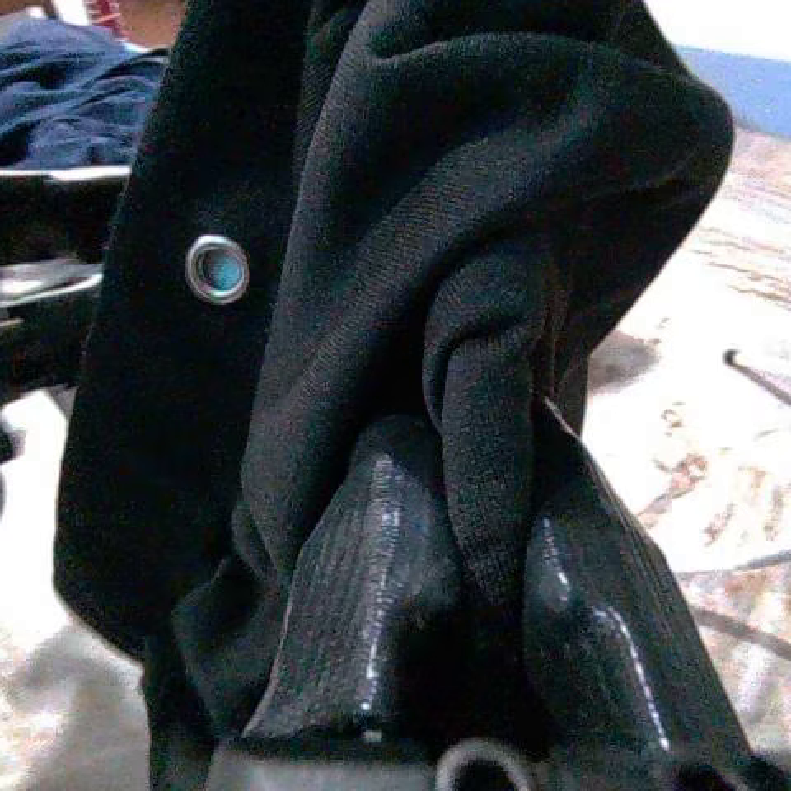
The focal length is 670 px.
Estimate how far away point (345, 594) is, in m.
0.057
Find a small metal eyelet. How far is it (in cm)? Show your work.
Location: (218, 266)
Edge pixels: (217, 236), (217, 304)
Size in the image = 304 - 236 = 68 px
True size ≈ 1.2 cm
Distance = focal length * true size / size in the image = 670 * 1.2 / 68 = 11.8 cm
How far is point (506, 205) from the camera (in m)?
0.073
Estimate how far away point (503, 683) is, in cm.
6.1
